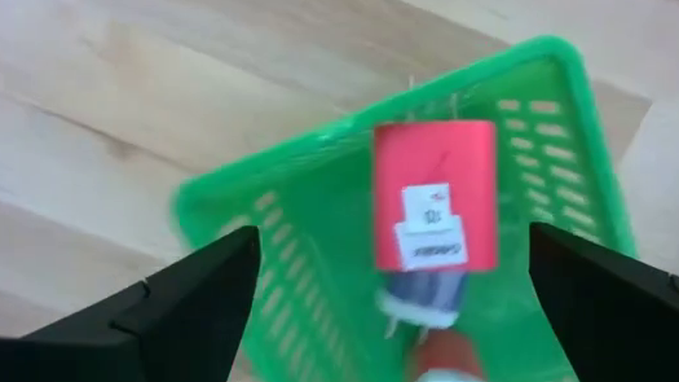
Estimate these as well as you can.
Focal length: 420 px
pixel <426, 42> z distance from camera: 152 mm
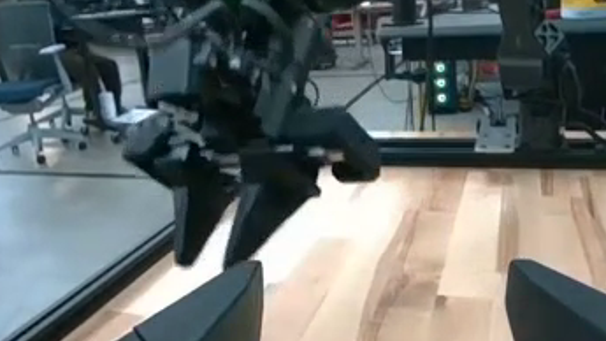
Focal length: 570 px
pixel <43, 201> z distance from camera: 3423 mm
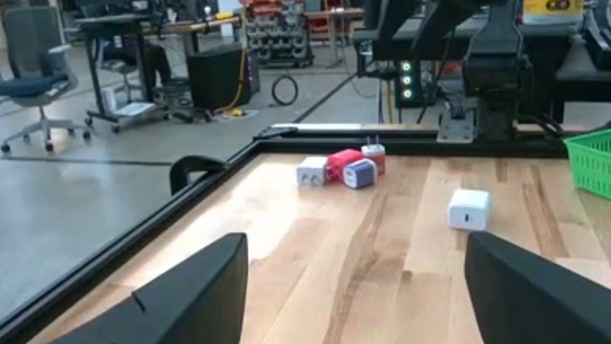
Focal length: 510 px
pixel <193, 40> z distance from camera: 4591 mm
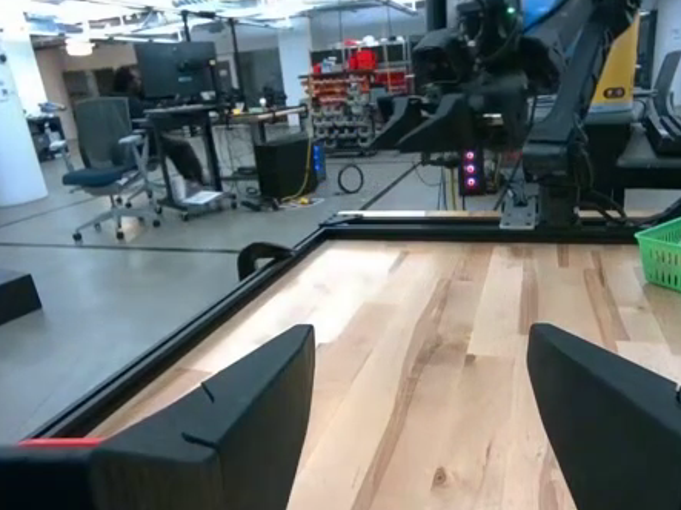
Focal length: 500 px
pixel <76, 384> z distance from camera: 2143 mm
